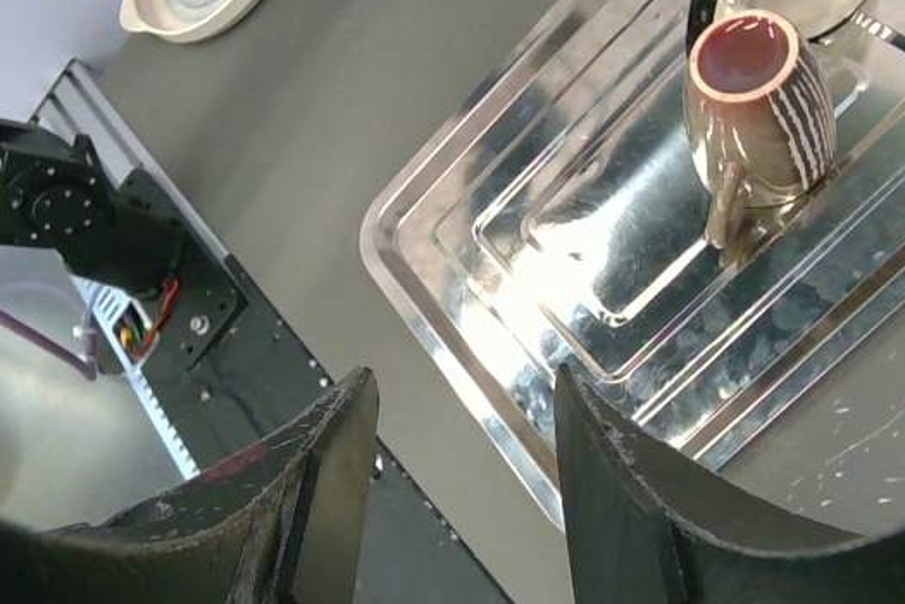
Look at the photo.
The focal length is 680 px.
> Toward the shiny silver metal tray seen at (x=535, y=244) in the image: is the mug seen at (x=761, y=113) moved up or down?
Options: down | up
down
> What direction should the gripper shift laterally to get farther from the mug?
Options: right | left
left
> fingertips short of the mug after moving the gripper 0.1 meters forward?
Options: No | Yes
Yes
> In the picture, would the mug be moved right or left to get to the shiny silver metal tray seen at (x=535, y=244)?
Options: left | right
left
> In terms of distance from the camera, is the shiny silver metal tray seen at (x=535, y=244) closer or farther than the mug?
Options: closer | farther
farther
